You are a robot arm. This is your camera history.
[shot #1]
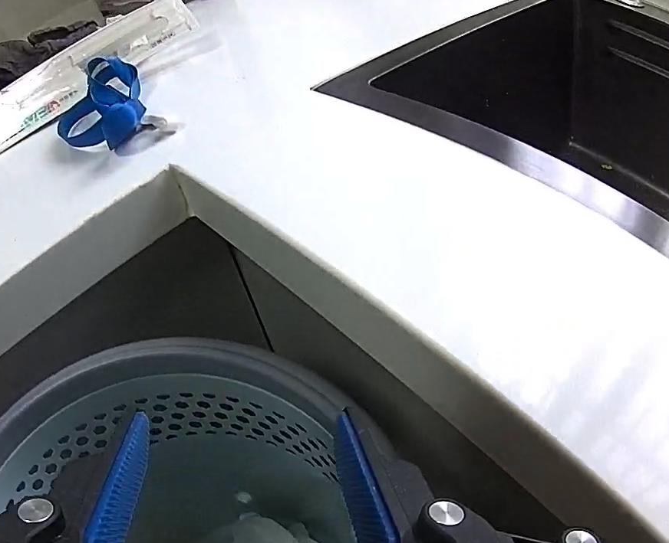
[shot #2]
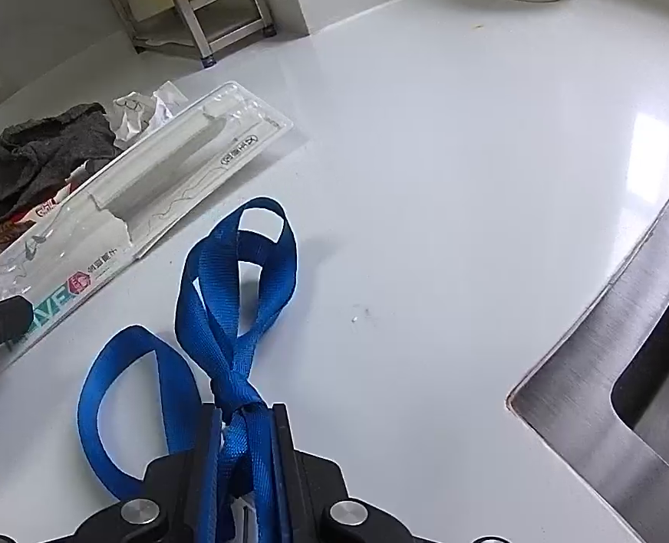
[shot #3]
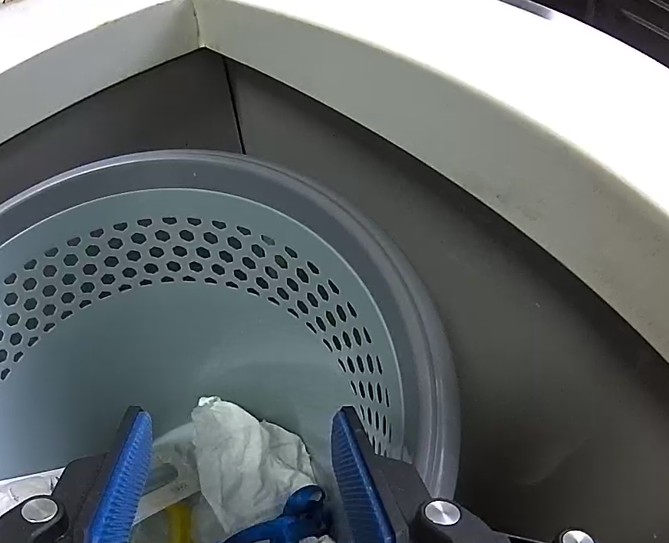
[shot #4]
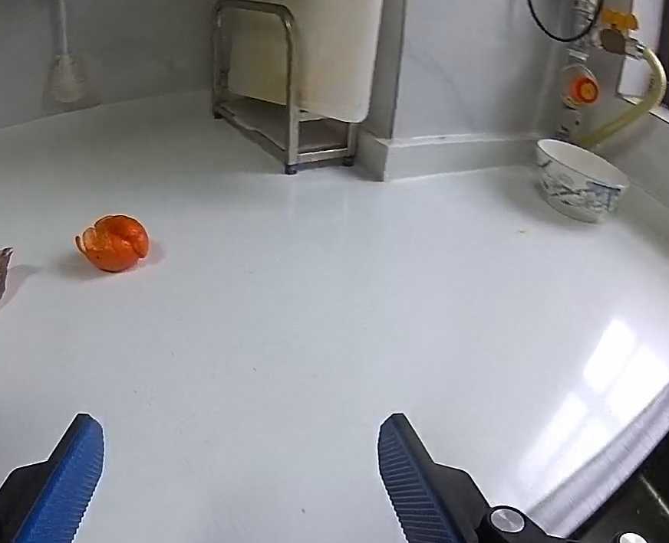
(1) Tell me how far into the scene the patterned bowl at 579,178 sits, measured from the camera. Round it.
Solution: It's 0.44 metres away.
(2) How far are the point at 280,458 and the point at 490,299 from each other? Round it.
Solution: That's roughly 0.20 metres.
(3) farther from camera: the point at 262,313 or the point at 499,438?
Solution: The point at 262,313 is more distant.
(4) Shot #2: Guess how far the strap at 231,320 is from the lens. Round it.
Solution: I'd estimate 0.14 metres.
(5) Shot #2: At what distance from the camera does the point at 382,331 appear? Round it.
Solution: The point at 382,331 sits about 0.16 metres away.
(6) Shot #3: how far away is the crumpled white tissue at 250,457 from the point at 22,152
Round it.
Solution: Close to 0.26 metres.
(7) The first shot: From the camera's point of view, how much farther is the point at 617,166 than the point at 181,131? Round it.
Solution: Close to 0.23 metres.
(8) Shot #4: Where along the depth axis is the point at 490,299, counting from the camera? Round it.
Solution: About 0.34 metres from the camera.
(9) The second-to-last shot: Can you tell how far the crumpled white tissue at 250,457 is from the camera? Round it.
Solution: 0.32 metres from the camera.
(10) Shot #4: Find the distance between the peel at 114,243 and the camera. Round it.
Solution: That's 0.30 metres.
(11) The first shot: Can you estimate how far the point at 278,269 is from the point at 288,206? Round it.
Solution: My estimate is 0.03 metres.
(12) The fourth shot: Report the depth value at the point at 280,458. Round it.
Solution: 0.21 metres from the camera.
